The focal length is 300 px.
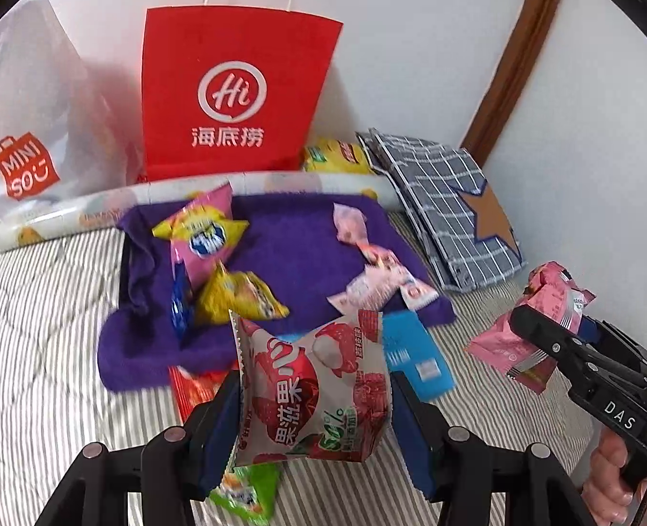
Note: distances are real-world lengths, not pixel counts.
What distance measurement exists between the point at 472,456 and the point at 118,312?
257 mm

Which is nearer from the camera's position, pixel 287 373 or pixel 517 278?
pixel 287 373

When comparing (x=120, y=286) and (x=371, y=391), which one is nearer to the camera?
(x=371, y=391)

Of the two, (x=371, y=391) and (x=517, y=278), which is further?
(x=517, y=278)

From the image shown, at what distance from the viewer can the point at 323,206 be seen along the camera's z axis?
1.330ft

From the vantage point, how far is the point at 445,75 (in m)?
0.496

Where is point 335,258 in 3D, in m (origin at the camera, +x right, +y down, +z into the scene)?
(0.015, -0.005, 0.366)

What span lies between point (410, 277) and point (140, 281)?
28.9cm

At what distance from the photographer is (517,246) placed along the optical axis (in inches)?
19.24

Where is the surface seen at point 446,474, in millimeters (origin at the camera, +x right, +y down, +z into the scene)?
(32, 51, 55)

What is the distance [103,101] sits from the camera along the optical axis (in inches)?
10.78

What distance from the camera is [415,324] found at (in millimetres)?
259

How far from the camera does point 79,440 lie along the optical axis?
0.490 ft

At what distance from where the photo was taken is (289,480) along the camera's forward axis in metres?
0.186

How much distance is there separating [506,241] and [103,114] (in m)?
0.679

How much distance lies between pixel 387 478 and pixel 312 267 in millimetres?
241

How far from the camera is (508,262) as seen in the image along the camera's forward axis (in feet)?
1.516

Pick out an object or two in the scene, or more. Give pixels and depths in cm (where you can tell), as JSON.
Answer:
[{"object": "red-and-white lychee snack packet", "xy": [311, 391], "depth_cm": 9.6}, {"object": "white Miniso plastic bag", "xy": [23, 136]}, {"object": "purple towel", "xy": [283, 261], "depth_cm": 34.2}]
